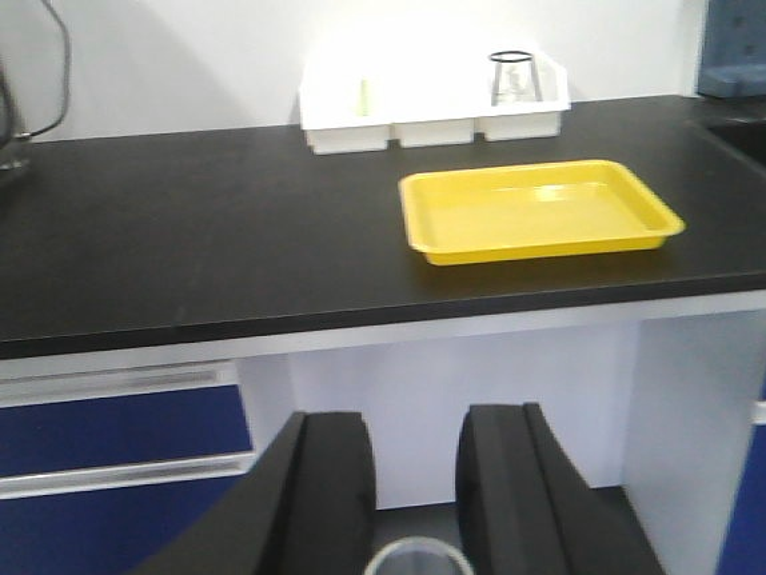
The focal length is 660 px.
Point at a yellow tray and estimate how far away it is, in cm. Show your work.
Position in the image: (517, 212)
Edge pixels: (404, 221), (659, 201)
Apparent span = sqrt((659 - 404)**2 + (221 - 201)**2) = 256 px
True span ~ 32.9 cm
Depth = focal length * true span / apparent span = 660 * 32.9 / 256 = 84.8 cm
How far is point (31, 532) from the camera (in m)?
0.878
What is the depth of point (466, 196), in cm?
96.6
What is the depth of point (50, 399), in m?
0.771
